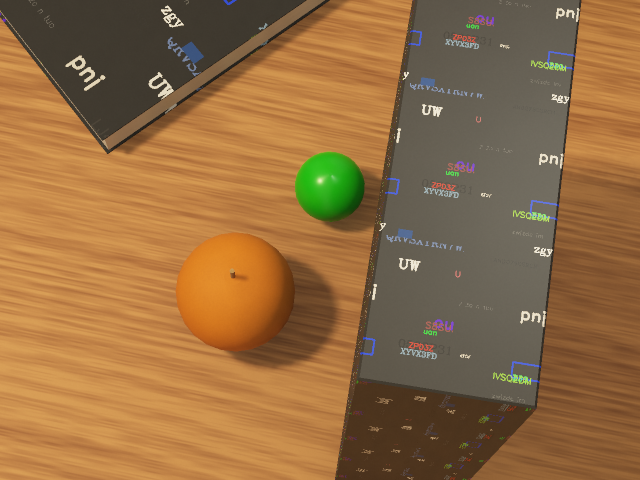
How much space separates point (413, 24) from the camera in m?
0.437

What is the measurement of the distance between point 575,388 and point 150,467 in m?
0.239

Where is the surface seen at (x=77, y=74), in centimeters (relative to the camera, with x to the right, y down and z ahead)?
(-14.1, -9.6, 75.4)

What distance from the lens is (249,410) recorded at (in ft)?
2.349

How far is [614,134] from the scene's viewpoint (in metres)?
0.771

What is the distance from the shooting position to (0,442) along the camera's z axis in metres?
0.708

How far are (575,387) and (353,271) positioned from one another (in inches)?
5.53

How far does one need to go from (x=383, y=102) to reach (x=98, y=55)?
170 millimetres

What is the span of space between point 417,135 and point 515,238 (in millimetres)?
47

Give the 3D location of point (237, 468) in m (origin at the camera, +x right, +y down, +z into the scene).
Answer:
(-0.045, 0.125, 0.706)

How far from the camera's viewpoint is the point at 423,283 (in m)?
0.408

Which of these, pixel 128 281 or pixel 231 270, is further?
pixel 128 281

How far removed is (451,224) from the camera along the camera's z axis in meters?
0.415

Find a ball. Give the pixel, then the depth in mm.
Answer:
(329,186), 716 mm

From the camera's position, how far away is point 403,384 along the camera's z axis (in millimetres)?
398

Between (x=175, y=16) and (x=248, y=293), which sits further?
(x=175, y=16)

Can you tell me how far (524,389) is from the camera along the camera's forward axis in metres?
0.398

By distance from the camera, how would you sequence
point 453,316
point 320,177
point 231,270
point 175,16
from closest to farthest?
point 453,316
point 231,270
point 320,177
point 175,16
